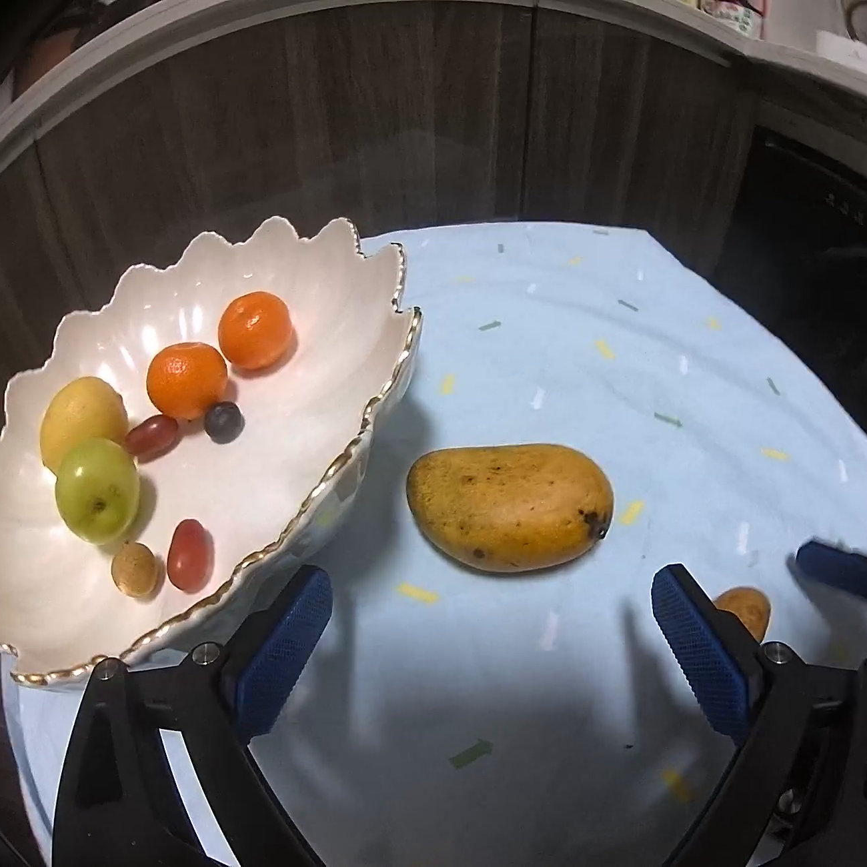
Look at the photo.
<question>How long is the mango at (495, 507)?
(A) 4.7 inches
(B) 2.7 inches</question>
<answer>(B)</answer>
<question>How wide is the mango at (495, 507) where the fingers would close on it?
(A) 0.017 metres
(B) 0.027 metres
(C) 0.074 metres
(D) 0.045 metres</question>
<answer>(D)</answer>
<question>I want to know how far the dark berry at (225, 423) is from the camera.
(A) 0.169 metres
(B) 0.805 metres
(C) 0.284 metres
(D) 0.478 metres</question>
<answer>(A)</answer>
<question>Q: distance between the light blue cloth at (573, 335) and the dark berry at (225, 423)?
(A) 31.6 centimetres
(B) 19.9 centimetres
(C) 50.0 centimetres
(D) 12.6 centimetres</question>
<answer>(B)</answer>
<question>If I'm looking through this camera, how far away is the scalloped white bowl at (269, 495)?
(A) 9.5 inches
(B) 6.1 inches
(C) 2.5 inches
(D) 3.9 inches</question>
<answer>(B)</answer>
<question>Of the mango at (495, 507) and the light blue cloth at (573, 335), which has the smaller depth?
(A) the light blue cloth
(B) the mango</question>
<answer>(B)</answer>
